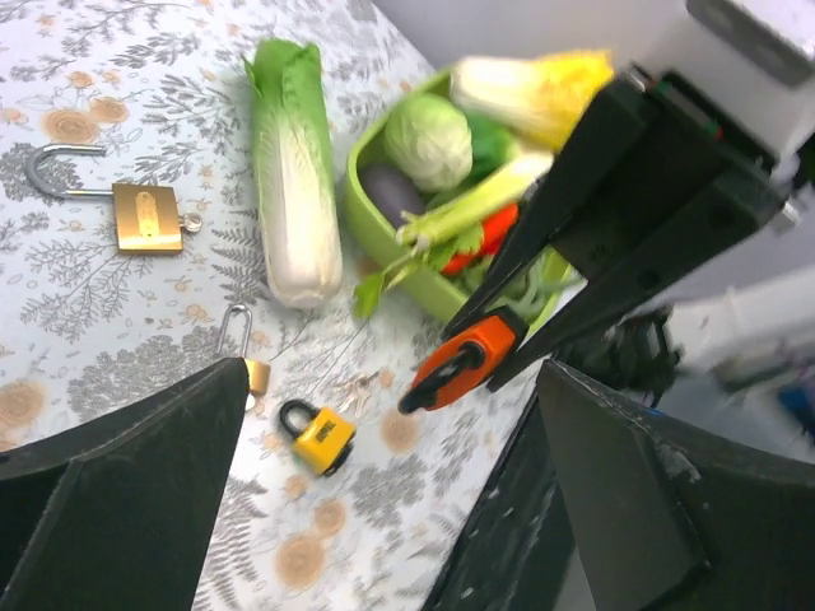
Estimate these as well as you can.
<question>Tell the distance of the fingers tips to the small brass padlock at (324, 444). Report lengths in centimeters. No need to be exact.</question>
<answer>My estimate: 29 cm.</answer>
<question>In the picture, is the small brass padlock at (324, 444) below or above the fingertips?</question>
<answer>The small brass padlock at (324, 444) appears below the fingertips in the picture.</answer>
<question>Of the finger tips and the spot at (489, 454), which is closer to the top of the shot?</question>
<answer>The finger tips are nearer the top of the shot than the spot at (489, 454).</answer>
